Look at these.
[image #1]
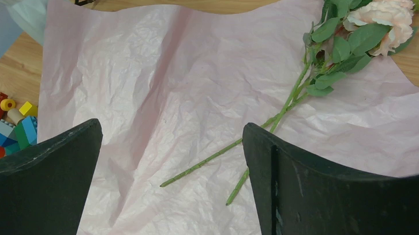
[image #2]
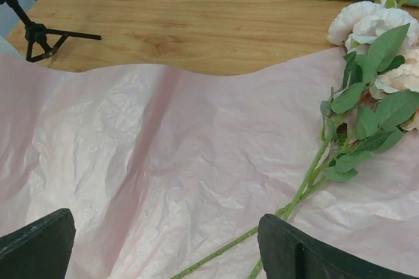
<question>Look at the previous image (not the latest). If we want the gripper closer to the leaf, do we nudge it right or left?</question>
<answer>Right.</answer>
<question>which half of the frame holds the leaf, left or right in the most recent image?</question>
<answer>Right.</answer>
